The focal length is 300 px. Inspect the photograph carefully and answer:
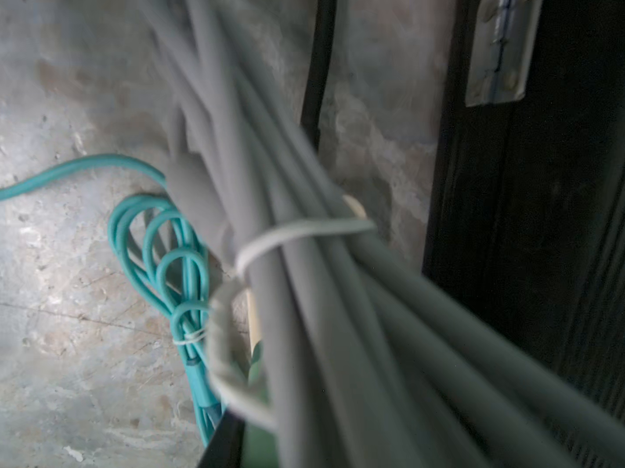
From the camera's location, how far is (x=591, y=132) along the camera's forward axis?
0.088 metres

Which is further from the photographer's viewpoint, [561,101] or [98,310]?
[98,310]

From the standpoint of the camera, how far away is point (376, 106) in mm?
131

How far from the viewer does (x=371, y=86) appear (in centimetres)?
12.8

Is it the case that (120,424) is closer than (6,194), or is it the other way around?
(6,194)

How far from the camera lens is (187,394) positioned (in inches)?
5.63

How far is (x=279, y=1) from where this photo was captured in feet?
0.363

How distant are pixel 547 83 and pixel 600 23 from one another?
15 mm

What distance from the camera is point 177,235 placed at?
0.389 feet

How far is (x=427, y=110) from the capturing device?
0.453 feet

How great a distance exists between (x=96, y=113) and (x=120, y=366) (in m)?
0.103

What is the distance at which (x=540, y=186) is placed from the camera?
0.097 metres

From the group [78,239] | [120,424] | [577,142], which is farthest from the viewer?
[120,424]

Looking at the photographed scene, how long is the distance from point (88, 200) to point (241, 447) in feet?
0.334

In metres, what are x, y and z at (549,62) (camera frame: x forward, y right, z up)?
(0.092, 0.067, 0.045)

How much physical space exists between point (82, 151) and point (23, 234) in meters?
0.039

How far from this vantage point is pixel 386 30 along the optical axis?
0.124m

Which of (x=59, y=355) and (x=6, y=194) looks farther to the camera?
(x=59, y=355)

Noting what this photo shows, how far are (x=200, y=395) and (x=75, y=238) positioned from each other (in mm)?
84

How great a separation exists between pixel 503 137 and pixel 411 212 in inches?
2.00

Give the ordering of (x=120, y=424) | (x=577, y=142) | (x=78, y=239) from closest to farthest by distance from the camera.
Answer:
(x=577, y=142) < (x=78, y=239) < (x=120, y=424)

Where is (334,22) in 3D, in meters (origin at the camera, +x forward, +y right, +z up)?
(0.116, 0.008, 0.075)

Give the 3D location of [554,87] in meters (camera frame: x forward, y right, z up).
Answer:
(0.092, 0.068, 0.039)
